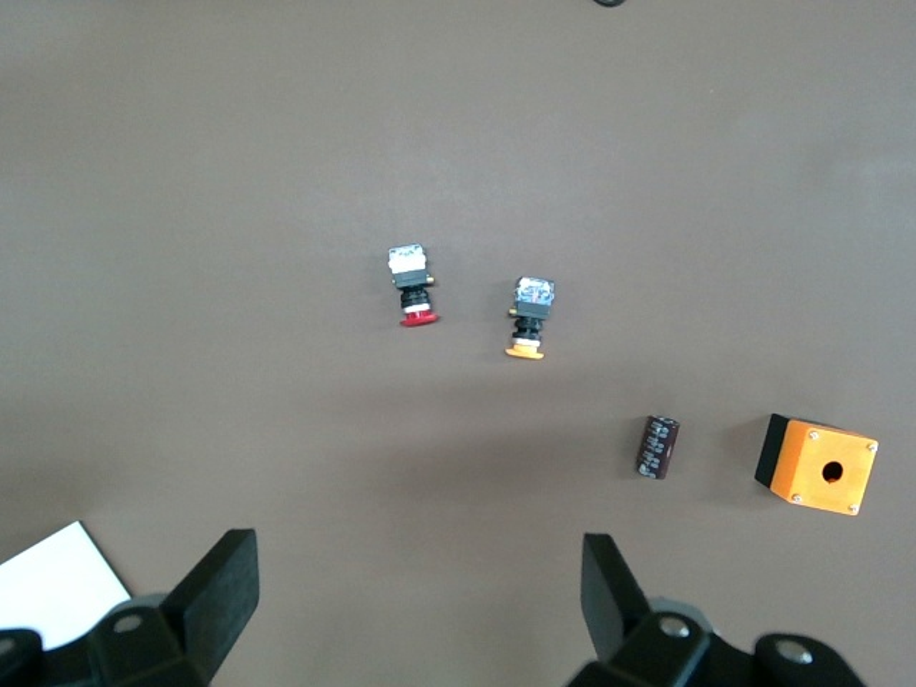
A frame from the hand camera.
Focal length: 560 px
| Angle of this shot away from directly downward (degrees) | 6 |
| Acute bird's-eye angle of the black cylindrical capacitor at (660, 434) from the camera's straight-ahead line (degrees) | 10 |
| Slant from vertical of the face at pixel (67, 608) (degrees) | 10 |
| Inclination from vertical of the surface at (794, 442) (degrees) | 1 |
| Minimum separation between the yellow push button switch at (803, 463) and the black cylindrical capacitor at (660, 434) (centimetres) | 10.1 |
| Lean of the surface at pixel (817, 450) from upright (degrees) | 82 |
